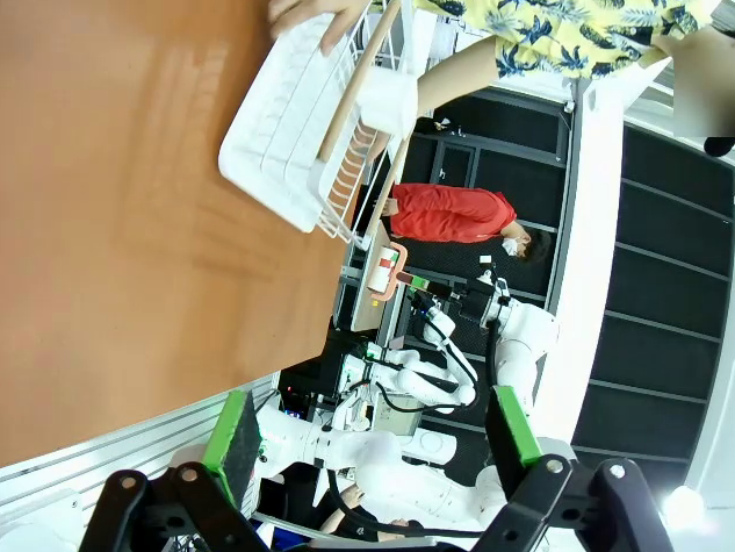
So how far away from us is the table at (114,206) in this picture?
a. 0.2 meters b. 0.3 meters c. 0.1 meters

b

What's the distance to point (208,30) from the camera position?
a. 0.7 meters b. 0.1 meters c. 0.4 meters d. 0.2 meters

c

I want to know how far point (705,407) is from the camera.
a. 3.1 meters b. 1.9 meters

a

Estimate the real-world distance between the table at (114,206) and point (208,30). [meters] Round it.

0.2 meters.

So is point (146,409) further from the camera than 0.3 meters, would you say?
a. No b. Yes

b

